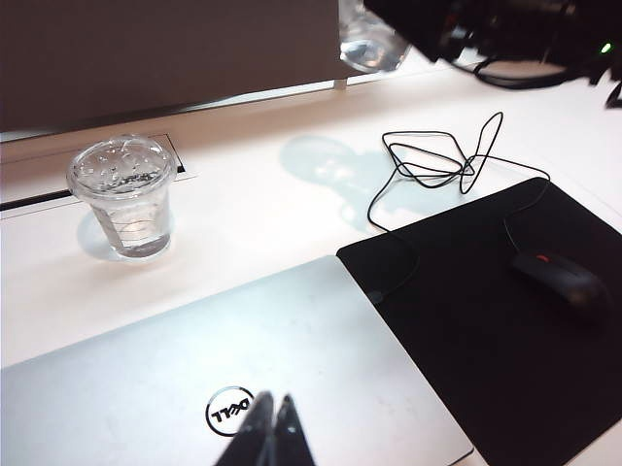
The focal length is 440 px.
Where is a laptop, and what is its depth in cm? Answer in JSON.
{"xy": [158, 390], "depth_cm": 36.4}
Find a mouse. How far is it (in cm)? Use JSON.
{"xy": [556, 272], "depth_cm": 48.6}
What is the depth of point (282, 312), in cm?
42.8
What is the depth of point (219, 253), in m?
0.497
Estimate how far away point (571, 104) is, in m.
0.835
